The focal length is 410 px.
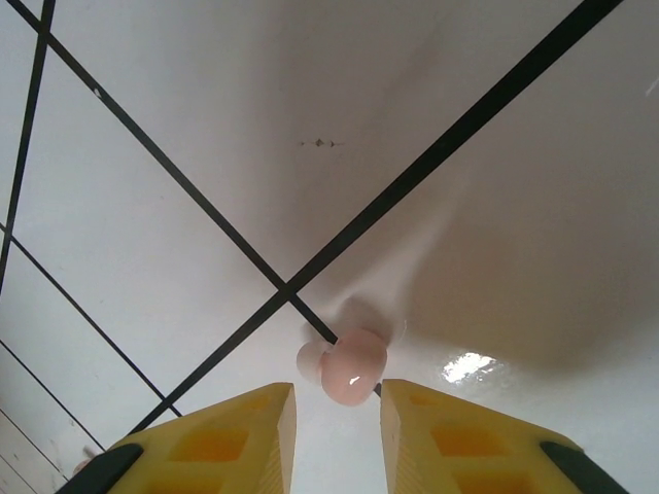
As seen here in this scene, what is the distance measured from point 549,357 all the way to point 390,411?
0.04 meters

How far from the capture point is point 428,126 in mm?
78

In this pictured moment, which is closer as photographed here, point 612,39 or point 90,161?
point 612,39

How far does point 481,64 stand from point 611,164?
0.090 feet

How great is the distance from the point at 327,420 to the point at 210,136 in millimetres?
92

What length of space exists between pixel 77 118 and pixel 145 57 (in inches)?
1.49

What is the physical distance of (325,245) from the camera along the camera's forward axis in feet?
0.33

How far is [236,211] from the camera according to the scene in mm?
109

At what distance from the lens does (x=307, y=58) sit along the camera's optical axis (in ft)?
0.27

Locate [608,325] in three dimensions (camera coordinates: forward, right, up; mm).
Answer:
(79, 55, -15)

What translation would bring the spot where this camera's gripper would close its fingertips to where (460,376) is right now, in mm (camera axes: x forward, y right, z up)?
(6, 30, 4)

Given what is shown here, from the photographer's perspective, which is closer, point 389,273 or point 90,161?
point 389,273

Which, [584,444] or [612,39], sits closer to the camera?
[612,39]

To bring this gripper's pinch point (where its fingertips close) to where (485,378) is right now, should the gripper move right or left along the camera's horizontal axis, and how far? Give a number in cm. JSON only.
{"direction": "right", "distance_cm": 3.5}

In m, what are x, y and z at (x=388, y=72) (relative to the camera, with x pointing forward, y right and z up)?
(0.077, 0.011, 0.034)

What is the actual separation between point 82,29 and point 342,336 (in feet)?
0.35

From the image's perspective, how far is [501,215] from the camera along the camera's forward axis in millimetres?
79

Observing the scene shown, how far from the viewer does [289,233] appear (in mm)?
104

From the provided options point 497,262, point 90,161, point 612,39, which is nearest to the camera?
point 612,39

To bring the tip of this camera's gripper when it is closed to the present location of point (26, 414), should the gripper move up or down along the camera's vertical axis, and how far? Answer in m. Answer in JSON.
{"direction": "down", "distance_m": 0.075}

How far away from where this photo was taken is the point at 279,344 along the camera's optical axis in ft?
0.41

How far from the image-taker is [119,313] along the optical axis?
160 millimetres

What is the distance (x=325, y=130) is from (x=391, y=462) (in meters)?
0.07

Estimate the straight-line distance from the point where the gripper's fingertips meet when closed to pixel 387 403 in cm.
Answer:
1.5

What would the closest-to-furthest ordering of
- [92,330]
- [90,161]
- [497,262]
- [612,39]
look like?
1. [612,39]
2. [497,262]
3. [90,161]
4. [92,330]

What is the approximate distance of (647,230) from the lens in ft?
0.23

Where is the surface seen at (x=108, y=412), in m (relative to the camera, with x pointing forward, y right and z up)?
(0.207, -0.113, -0.083)
